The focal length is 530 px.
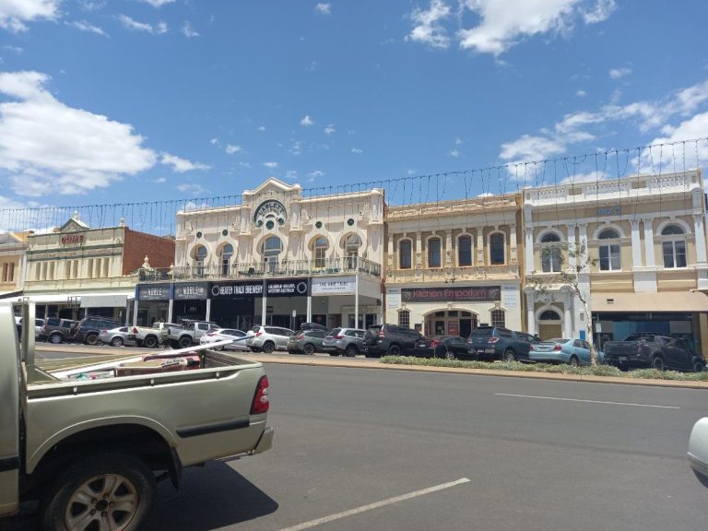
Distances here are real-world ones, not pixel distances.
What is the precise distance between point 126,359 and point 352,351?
818 inches

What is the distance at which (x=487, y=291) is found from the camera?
1297 inches

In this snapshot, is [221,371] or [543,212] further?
[543,212]

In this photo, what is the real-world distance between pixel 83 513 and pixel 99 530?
18 cm

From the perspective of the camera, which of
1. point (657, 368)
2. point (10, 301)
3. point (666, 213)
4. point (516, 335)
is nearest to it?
point (10, 301)

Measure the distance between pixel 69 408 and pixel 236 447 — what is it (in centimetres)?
138

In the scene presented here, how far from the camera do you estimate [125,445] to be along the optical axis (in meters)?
4.15

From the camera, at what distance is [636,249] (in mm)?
30031

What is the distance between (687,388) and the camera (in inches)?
575

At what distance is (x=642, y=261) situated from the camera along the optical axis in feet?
98.1

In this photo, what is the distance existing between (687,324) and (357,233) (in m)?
20.3

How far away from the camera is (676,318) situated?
2811 centimetres

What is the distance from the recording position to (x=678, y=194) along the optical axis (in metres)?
29.3

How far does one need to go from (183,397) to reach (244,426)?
0.62 m

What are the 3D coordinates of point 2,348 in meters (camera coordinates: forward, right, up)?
(3.59, -2.38, -0.57)

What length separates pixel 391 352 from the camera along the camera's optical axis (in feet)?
81.6

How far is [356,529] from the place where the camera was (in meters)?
4.33

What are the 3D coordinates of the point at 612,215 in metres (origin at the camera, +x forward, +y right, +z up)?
(30.77, 15.01, 2.92)

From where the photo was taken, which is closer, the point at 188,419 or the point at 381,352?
the point at 188,419

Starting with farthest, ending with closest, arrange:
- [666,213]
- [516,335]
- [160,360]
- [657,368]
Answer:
[666,213] → [516,335] → [657,368] → [160,360]

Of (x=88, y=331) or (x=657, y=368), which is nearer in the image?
(x=657, y=368)

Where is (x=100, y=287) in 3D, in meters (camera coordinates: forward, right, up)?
(42.84, -20.45, -1.75)

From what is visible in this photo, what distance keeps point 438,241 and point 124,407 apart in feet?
107
